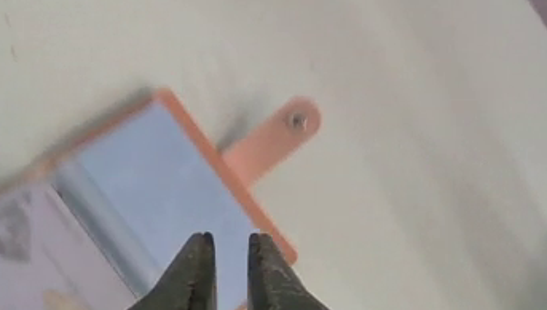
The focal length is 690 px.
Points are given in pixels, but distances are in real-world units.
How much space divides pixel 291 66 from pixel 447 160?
0.425 ft

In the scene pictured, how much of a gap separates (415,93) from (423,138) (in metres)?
0.034

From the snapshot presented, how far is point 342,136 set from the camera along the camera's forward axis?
40.4 centimetres

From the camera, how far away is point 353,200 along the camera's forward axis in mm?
389

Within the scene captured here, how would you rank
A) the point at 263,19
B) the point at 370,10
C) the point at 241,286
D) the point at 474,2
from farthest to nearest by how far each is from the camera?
1. the point at 474,2
2. the point at 370,10
3. the point at 263,19
4. the point at 241,286

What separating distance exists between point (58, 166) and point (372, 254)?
18.2 centimetres

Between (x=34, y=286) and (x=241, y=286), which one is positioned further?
(x=241, y=286)

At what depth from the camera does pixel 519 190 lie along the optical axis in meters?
0.494

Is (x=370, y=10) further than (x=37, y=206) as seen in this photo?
Yes

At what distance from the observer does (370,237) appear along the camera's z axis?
0.386 m

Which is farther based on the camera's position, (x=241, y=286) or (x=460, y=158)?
(x=460, y=158)

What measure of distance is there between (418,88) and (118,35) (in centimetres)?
22.0

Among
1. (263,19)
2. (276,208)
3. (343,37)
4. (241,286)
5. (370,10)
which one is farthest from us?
(370,10)

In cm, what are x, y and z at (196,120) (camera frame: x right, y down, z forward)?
(-3.9, -1.7, 34.3)

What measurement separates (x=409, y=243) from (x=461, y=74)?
162mm

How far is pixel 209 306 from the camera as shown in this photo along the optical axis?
0.356 feet

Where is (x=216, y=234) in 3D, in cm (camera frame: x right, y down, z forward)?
(-2.7, 3.6, 31.4)

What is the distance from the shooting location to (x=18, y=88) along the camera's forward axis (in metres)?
0.291

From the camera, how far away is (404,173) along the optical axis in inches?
16.75

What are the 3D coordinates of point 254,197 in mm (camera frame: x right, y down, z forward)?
(-10, 21, 347)

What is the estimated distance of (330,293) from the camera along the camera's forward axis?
0.352m

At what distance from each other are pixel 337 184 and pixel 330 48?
9.3 centimetres

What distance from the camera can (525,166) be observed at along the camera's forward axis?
20.11 inches
